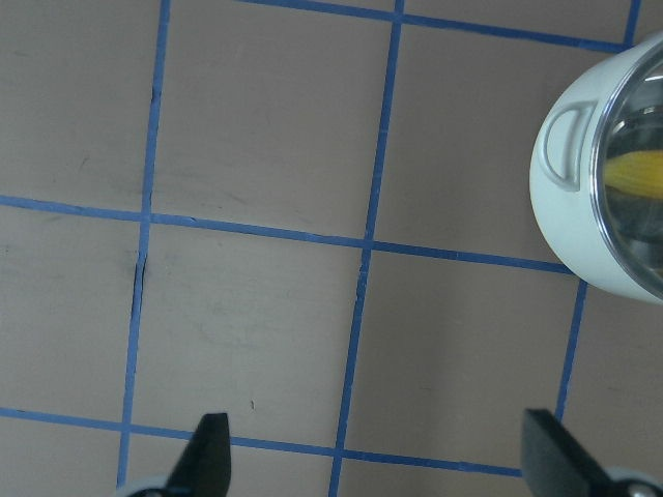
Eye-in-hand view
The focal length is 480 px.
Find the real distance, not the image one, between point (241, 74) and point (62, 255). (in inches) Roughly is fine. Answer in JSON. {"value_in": 11}
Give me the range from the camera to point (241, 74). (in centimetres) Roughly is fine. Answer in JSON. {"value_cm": 50}
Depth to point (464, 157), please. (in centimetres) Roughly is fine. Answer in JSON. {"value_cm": 51}
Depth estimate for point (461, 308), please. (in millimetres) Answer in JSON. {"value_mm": 521}
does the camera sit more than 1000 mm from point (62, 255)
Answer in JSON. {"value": false}
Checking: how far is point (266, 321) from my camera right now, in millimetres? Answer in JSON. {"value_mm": 522}
